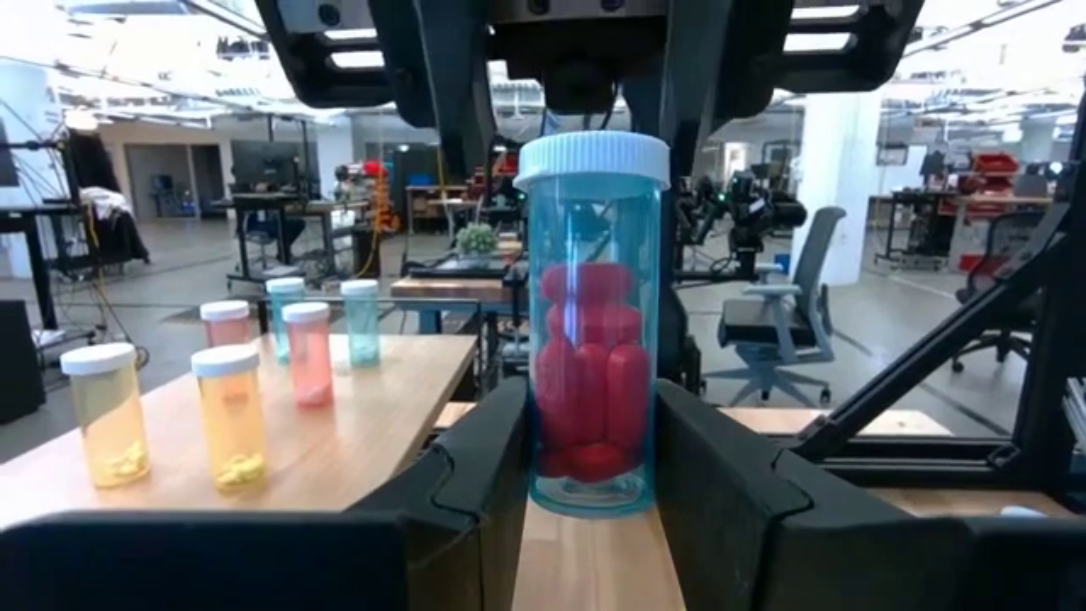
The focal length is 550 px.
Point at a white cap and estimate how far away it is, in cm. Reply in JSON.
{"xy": [95, 358], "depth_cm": 23.7}
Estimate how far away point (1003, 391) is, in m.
2.714
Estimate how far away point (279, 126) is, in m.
4.774
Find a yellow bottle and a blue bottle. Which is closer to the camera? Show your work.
Yellow bottle: pixel (224, 365), depth ≈ 23.2 cm
Blue bottle: pixel (594, 172), depth ≈ 9.4 cm
Comparison: 9.4 < 23.2
Closer: blue bottle
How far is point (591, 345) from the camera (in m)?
0.094
